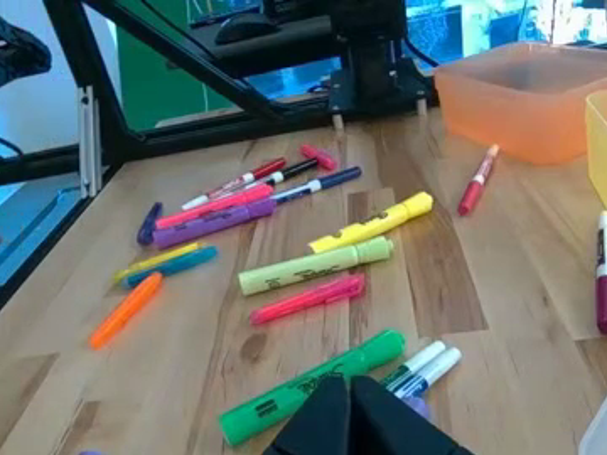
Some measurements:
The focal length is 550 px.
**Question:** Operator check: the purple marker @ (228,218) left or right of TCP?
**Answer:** left

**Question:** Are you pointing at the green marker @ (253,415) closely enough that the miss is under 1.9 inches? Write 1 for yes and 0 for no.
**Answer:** 0

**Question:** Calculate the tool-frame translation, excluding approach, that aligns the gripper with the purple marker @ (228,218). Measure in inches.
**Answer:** left by 3.2 / down by 2.0

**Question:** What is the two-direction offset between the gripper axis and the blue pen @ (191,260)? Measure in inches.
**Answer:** left by 4.2 / down by 3.0

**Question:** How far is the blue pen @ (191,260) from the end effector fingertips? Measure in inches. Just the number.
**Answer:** 15.1

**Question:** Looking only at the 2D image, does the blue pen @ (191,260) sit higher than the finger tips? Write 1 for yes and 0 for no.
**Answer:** 1

